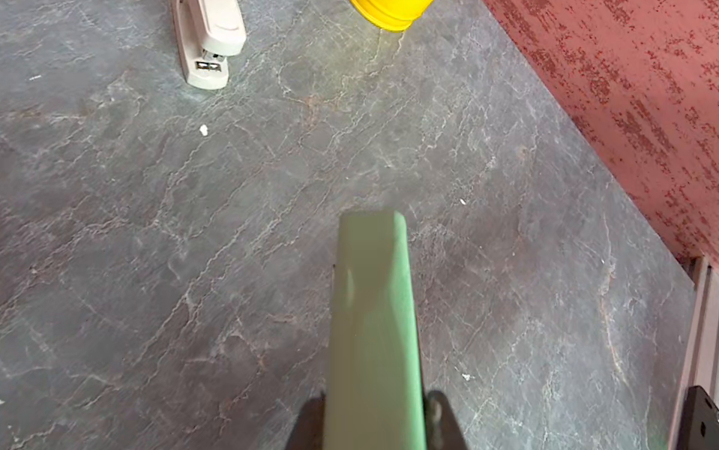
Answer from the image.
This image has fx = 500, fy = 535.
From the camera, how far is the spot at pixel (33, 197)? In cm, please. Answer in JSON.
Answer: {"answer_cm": 26.8}
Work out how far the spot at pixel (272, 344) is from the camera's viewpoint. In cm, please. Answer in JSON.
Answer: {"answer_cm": 31.3}
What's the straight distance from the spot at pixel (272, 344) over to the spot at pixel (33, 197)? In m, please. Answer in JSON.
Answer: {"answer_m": 0.149}
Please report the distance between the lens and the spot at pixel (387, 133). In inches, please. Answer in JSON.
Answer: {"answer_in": 17.1}
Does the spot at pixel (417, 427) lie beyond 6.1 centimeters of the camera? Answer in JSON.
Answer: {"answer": true}
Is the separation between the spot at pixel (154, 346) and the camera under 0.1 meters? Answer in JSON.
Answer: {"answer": false}
